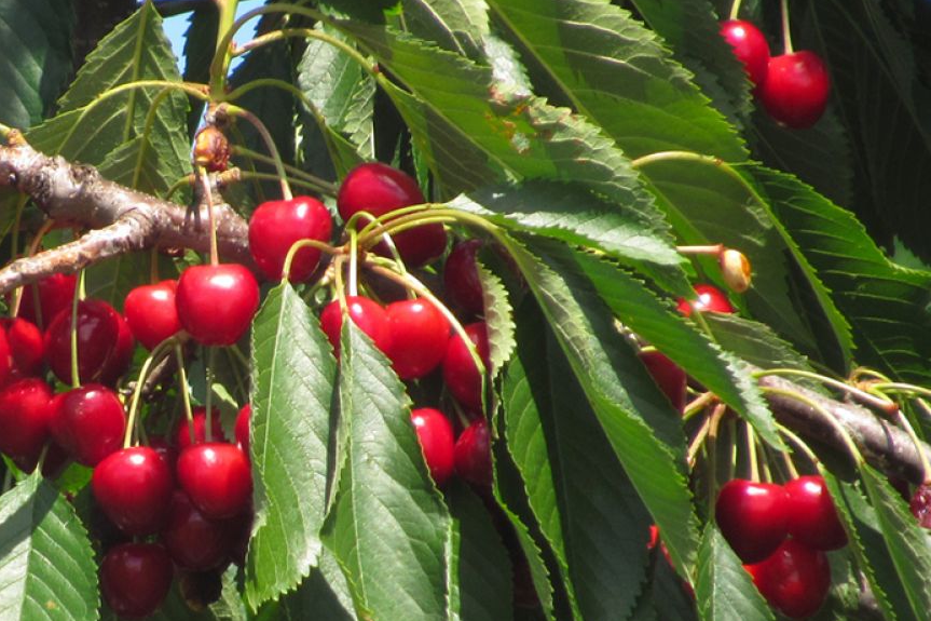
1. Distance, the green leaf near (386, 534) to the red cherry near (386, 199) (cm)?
9.3
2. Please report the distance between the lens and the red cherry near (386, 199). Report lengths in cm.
57.0
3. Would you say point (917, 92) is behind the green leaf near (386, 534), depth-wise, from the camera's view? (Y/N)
Y
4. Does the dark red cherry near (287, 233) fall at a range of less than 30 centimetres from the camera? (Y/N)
N
